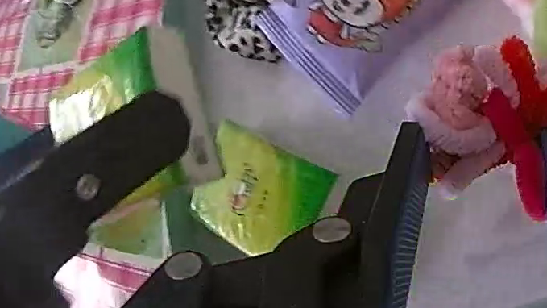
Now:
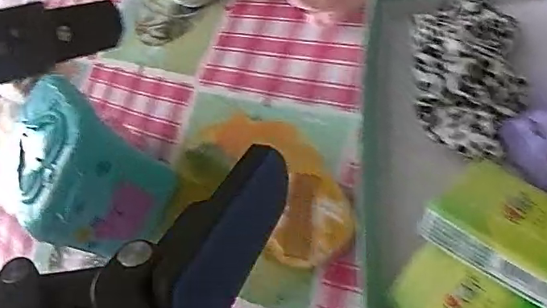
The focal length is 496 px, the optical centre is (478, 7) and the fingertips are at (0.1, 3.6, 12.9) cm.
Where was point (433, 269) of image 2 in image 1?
[222, 173]
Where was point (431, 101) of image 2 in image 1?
[212, 10]
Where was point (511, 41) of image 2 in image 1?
out of view
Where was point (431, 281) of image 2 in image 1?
[220, 186]
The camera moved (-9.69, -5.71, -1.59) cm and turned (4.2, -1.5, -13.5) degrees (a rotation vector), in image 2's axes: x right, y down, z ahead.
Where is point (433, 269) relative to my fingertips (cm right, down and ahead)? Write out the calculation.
In image 1: (222, 173)
Lens distortion: too large to triangulate
Depth ≈ 18.9 cm
Right of the camera ≈ -1.9 cm
Down from the camera ≈ 11.1 cm
From the fingertips = (right, down, depth) - fingertips = (-1.9, 11.1, 18.9) - (0.1, 3.6, 12.9) = (-2.0, 7.5, 6.0) cm
Between the fingers? no
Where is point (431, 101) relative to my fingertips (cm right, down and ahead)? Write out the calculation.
In image 1: (212, 10)
Lens distortion: too large to triangulate
Depth ≈ 23.5 cm
Right of the camera = (x - centre x) · depth / focal length = (431 - 478) · 23.5 / 496 = -2.2 cm
Down from the camera = (y - centre y) · depth / focal length = (101 - 7) · 23.5 / 496 = 4.5 cm
From the fingertips = (right, down, depth) - fingertips = (-2.2, 4.5, 23.5) - (0.1, 3.6, 12.9) = (-2.3, 0.9, 10.6) cm
Between the fingers? no
